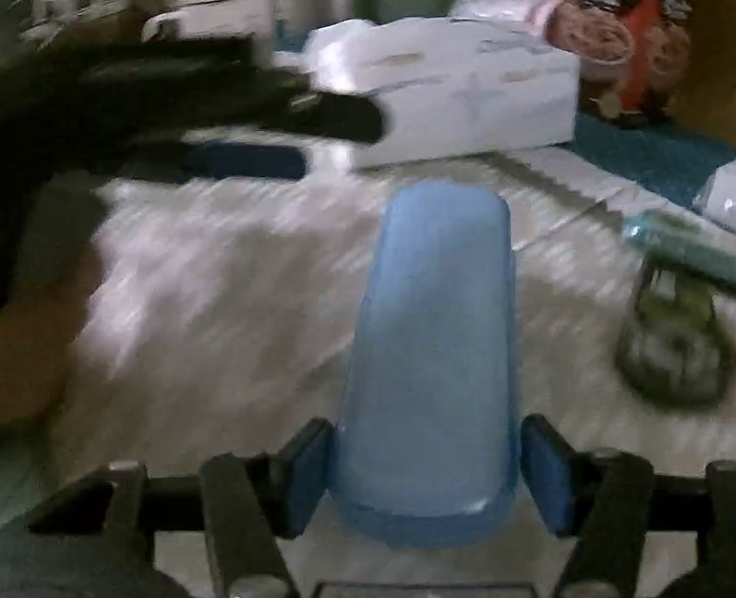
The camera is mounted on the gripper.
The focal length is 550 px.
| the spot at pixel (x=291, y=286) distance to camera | 238mm |
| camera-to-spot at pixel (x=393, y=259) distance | 165mm |
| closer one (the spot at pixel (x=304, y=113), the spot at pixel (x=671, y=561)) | the spot at pixel (x=671, y=561) |
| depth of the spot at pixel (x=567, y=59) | 305mm |
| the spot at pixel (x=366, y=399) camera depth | 130mm |
